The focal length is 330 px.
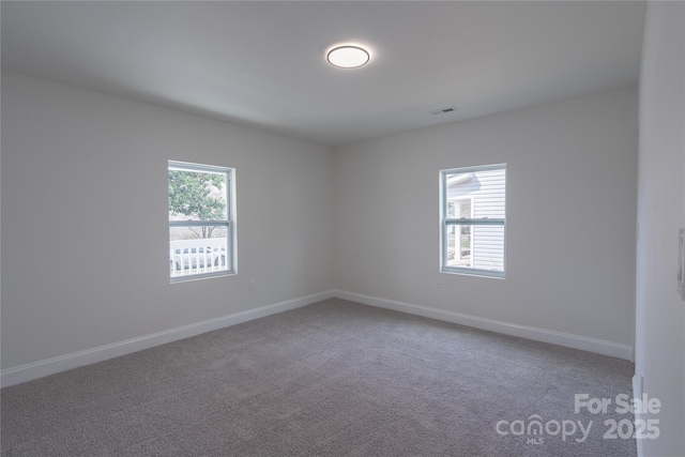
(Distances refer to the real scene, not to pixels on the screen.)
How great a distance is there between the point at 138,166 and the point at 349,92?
2279 millimetres

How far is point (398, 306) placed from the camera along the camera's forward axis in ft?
15.9

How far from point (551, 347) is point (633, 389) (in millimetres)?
900

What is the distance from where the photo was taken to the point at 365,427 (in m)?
2.16

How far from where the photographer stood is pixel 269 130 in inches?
178

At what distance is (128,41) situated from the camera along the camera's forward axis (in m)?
2.26

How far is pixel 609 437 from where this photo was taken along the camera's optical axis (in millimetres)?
2053

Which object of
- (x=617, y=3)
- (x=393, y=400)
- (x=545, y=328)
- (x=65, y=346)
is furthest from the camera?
(x=545, y=328)

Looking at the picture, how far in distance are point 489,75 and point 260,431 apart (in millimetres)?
3222

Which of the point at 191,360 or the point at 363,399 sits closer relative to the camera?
the point at 363,399

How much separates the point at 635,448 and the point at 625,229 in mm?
1954

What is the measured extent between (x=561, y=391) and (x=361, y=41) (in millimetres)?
2982

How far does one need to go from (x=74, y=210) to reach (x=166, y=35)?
1880mm

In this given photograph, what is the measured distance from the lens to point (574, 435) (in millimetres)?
2084

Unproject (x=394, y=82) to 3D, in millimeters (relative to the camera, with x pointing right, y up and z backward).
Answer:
(463, 1297, -2979)

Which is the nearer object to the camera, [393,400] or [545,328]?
[393,400]

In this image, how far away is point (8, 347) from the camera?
8.91 feet

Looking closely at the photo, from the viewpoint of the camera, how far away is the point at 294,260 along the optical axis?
506cm

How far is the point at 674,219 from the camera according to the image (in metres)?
0.93

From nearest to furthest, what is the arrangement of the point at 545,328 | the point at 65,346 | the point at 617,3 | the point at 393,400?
the point at 617,3 → the point at 393,400 → the point at 65,346 → the point at 545,328

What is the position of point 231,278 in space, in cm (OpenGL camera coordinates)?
(-141, -64, -425)

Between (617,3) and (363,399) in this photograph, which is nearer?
(617,3)

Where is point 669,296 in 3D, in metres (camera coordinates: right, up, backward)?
(1.00, -0.21, -1.03)
